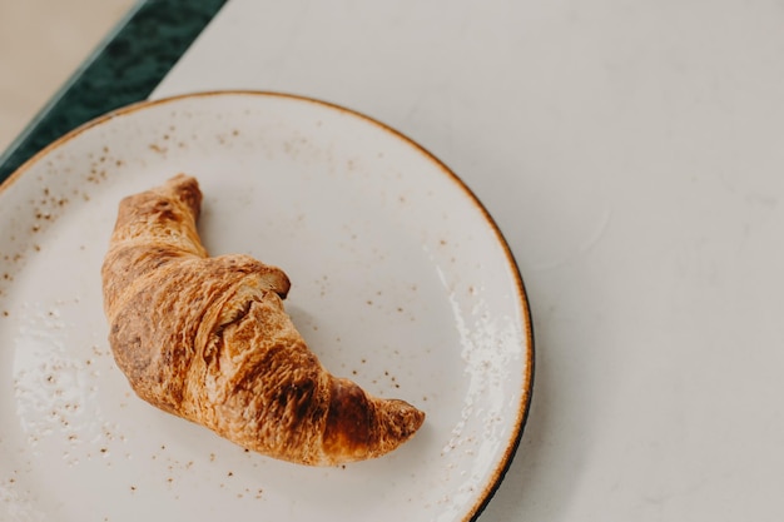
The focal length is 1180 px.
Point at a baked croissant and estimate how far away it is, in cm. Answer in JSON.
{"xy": [229, 342], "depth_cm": 48.8}
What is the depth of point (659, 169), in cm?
62.8
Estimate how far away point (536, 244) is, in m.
0.596
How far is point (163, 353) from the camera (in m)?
0.487
